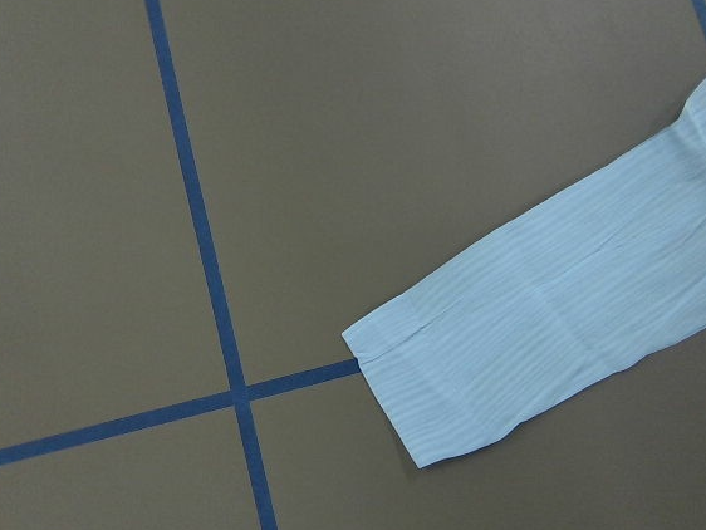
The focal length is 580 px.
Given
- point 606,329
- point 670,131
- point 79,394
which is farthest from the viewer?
point 670,131

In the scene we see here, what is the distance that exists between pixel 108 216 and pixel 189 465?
6.66 inches

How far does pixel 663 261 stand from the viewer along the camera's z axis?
0.407m

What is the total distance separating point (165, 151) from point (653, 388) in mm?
365

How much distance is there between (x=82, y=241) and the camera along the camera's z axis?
0.380 m

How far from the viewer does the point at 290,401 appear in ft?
1.227

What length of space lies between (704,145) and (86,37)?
1.458ft

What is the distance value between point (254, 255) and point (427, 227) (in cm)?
11.9

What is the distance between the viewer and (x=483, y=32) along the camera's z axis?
0.426 metres

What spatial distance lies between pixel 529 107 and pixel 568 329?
0.159m

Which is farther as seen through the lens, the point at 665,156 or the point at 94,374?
the point at 665,156

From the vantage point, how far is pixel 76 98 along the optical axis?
0.395 metres

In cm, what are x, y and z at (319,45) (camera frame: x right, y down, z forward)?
(-2.4, -15.6, 41.5)

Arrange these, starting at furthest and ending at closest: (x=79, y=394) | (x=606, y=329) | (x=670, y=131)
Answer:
(x=670, y=131), (x=606, y=329), (x=79, y=394)

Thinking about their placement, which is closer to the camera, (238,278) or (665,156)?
(238,278)

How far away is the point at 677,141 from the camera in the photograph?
1.384ft

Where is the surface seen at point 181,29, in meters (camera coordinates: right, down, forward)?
(-0.121, -0.166, 0.409)

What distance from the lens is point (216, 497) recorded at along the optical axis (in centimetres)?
36.1

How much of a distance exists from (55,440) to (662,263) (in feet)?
1.364

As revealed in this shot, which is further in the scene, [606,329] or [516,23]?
[516,23]

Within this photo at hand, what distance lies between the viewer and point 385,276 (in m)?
0.392

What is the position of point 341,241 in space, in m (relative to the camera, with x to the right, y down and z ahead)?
(-0.008, -0.016, 0.393)

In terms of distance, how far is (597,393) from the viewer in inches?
15.35
